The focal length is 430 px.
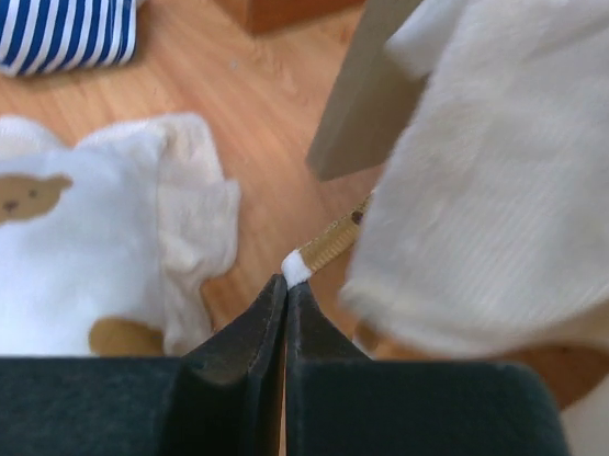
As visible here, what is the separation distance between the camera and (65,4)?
268 mm

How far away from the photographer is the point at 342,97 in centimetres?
16.7

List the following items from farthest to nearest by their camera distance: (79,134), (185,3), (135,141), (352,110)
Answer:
(185,3) → (79,134) → (135,141) → (352,110)

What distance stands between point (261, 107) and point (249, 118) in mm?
15

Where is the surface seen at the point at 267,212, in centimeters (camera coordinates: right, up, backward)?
(-2.2, 0.9, -25.4)

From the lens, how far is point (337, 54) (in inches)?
13.68

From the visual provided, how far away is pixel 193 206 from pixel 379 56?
10.9 centimetres

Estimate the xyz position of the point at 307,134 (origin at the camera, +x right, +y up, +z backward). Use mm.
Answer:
(2, 64, -294)

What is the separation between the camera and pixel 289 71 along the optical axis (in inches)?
12.84

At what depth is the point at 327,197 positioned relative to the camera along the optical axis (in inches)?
10.48

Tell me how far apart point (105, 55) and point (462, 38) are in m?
0.265

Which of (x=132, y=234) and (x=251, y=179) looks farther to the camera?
(x=251, y=179)

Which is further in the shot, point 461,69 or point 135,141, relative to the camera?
point 135,141

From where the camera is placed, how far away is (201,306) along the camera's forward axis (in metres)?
0.205

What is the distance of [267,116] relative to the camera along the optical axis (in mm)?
297

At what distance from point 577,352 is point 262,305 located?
0.209m

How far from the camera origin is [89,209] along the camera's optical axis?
0.169m

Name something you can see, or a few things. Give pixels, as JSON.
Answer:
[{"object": "tan strap", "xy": [333, 239]}, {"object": "quilt", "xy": [508, 157]}]
